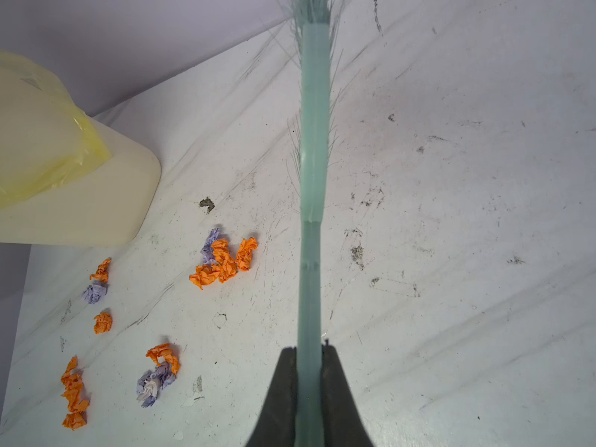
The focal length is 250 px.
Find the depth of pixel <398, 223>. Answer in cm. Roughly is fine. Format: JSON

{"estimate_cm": 29}

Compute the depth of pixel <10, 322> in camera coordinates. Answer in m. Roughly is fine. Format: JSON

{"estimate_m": 0.59}

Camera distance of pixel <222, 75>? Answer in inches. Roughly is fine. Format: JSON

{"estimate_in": 18}

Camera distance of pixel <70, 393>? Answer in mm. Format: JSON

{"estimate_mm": 442}

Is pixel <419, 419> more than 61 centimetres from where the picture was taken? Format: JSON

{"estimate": false}

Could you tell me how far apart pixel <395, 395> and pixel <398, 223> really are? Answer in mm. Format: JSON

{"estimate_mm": 173}

